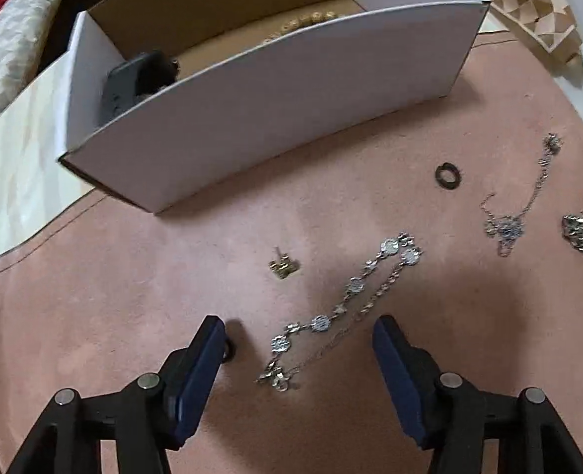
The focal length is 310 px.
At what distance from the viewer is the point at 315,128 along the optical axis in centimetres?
13.8

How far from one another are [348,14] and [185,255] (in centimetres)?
18.8

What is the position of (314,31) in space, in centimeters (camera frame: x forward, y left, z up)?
(8.0, -0.7, 6.5)

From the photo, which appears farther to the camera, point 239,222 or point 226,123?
point 239,222

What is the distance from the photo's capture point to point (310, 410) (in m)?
0.12

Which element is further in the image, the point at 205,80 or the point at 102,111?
the point at 102,111

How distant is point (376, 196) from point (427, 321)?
6.2 cm

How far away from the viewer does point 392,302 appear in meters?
0.13

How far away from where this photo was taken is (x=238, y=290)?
13.5cm

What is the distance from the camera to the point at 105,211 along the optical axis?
6.06 inches

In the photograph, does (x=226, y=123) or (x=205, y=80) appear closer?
(x=205, y=80)

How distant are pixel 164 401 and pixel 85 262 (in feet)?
0.40

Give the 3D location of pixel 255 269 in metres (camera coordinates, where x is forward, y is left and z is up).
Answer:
(0.136, 0.016, -0.015)

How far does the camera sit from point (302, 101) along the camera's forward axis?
4.51 inches

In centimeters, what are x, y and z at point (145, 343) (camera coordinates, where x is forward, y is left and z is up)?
(13.4, 7.3, -5.3)

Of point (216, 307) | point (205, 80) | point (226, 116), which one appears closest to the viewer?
point (205, 80)

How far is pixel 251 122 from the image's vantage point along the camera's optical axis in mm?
114

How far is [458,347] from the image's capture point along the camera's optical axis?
0.12 meters

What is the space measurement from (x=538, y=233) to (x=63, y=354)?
0.916 feet

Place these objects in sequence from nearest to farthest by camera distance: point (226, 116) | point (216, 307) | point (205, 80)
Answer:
point (205, 80) → point (226, 116) → point (216, 307)

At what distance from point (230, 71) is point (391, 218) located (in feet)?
0.30

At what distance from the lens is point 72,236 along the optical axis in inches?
6.05

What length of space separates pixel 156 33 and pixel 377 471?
27.8cm
